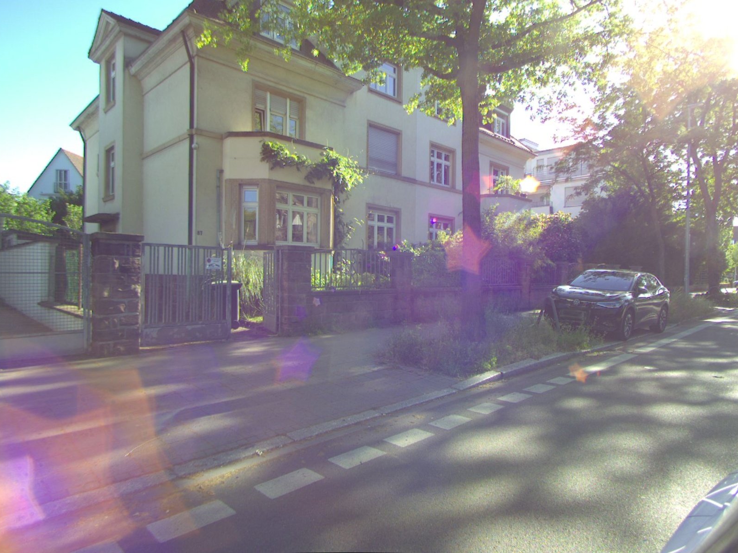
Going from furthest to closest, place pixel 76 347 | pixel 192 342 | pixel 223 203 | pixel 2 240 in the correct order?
pixel 2 240, pixel 223 203, pixel 192 342, pixel 76 347

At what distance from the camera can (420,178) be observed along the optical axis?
20092 millimetres

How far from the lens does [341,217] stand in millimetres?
16596

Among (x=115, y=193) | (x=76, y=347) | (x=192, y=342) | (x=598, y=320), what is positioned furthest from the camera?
(x=115, y=193)

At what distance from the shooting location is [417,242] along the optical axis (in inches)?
791

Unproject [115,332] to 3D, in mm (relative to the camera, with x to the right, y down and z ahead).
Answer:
(-3866, 821, 6808)

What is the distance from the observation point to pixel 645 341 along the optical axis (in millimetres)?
10692

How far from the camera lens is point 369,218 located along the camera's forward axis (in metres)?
18.2

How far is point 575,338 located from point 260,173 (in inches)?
361

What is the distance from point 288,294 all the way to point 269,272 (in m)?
0.97

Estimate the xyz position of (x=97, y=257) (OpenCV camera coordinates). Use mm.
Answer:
(-4078, -279, 6694)

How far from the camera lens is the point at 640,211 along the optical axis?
2778 cm

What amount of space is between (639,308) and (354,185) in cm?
1004

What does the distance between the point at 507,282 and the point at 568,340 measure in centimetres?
672

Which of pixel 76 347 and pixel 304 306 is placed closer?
pixel 76 347

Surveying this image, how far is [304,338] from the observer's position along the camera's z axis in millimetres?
8737

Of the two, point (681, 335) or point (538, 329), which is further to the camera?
point (681, 335)

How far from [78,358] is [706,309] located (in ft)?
66.5

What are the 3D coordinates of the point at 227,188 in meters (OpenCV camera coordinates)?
(-4.18, -2.49, 13.25)

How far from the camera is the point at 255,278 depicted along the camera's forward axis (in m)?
12.3

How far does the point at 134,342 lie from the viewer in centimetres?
703

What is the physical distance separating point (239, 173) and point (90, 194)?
39.1ft

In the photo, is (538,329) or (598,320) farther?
(538,329)
